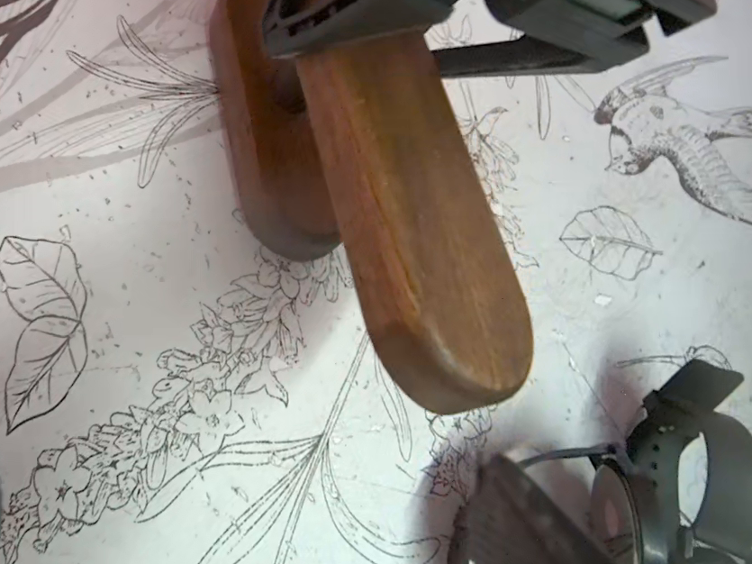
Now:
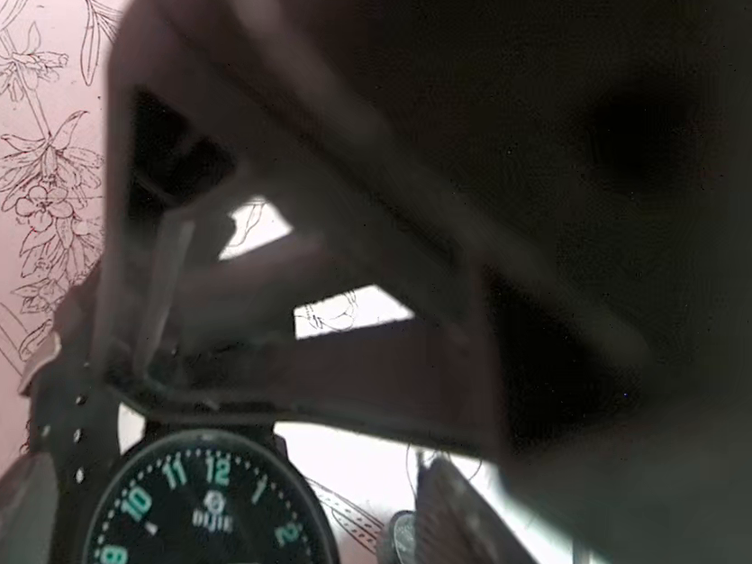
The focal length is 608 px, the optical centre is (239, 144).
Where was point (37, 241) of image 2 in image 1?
hidden
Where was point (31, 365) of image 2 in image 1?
hidden
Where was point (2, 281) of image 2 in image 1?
hidden
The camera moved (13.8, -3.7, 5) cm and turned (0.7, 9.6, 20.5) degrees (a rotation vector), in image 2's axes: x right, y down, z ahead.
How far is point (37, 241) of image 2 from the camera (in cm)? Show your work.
Same point in image 1: hidden, so can't triangulate
Depth by eye ≈ 24.2 cm
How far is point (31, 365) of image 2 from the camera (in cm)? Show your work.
Same point in image 1: hidden, so can't triangulate
Depth by eye ≈ 21.8 cm
